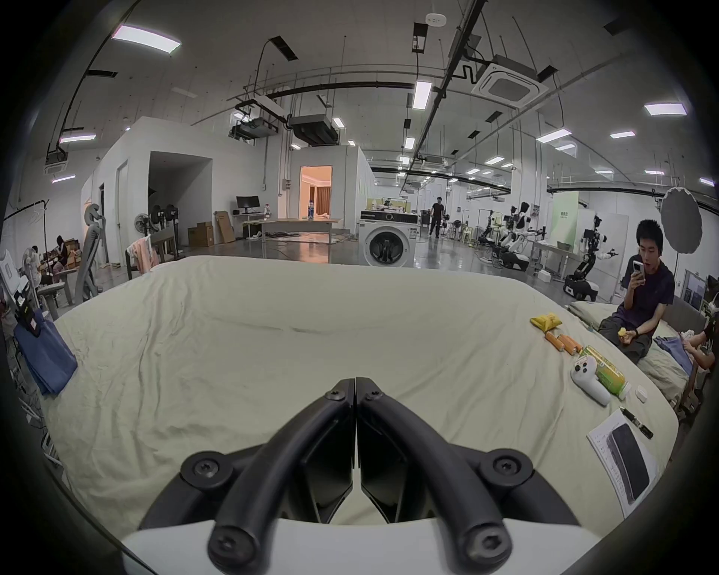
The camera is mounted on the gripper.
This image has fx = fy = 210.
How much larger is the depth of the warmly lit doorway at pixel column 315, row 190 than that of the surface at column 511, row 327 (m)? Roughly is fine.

Approximately 6.5 m.

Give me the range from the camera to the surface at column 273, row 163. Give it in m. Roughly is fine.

Roughly 5.7 m from the viewpoint.

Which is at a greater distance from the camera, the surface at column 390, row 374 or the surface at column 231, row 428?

The surface at column 390, row 374 is farther.

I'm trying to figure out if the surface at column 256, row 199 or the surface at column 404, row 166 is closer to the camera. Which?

The surface at column 256, row 199, it seems.

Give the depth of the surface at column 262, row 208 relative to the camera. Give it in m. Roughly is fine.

About 6.1 m from the camera.

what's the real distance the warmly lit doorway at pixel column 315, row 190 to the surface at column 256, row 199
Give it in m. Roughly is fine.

They're about 2.2 m apart.

